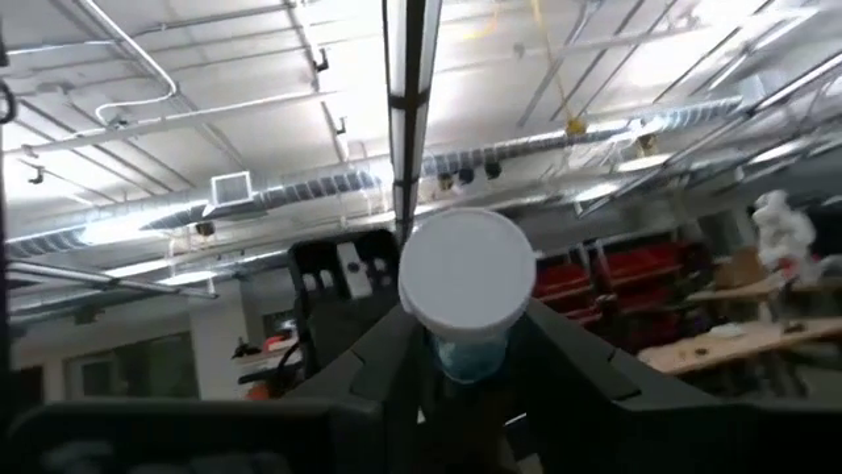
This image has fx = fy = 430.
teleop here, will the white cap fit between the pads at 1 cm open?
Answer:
no
